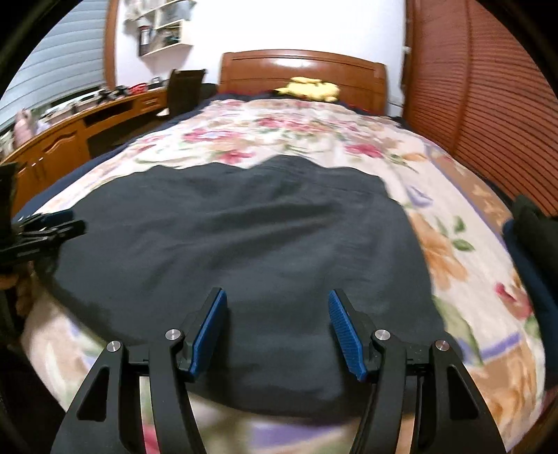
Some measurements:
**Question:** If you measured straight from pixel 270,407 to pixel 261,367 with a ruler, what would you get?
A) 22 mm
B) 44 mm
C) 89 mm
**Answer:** A

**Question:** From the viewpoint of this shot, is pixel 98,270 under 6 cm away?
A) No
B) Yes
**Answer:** A

